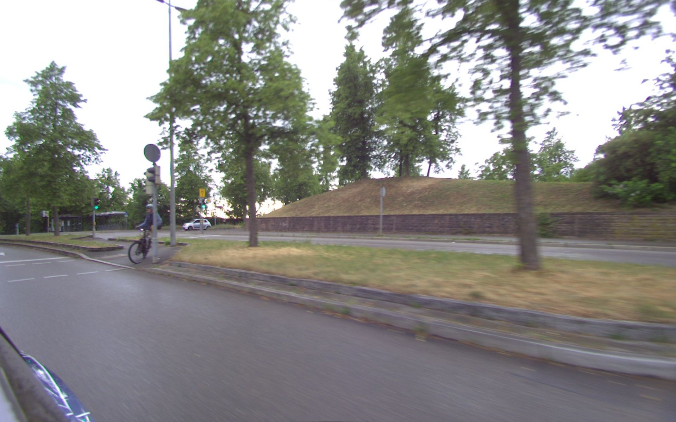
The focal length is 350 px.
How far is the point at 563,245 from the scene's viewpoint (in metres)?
14.1

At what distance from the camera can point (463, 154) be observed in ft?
117

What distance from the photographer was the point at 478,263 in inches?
308

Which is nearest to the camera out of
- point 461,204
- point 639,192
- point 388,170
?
point 639,192

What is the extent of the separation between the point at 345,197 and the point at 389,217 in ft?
25.9

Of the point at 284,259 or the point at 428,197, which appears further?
the point at 428,197

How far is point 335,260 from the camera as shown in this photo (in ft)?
29.5

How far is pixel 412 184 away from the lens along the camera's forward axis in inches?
1150

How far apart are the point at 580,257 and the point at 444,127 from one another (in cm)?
503

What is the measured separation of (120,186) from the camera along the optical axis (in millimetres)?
62080

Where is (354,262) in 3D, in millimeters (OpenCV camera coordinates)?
(546, 1322, 9061)

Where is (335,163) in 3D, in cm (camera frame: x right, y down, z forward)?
(10, -144, 1116)

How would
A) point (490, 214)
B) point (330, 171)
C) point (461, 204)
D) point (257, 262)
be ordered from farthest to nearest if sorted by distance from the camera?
point (461, 204) > point (490, 214) > point (330, 171) > point (257, 262)

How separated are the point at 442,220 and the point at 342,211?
9.01 meters

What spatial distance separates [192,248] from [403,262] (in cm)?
879

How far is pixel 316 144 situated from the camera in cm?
1005

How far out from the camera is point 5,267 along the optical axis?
12312 millimetres

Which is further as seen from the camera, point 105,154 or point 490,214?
point 105,154

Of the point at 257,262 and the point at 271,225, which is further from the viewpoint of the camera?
the point at 271,225

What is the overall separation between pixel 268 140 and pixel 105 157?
19.5 metres

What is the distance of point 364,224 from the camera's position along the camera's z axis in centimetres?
2451

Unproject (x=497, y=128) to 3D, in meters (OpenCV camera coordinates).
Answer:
(3.68, -1.78, 7.86)

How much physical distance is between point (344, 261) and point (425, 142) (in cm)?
2253
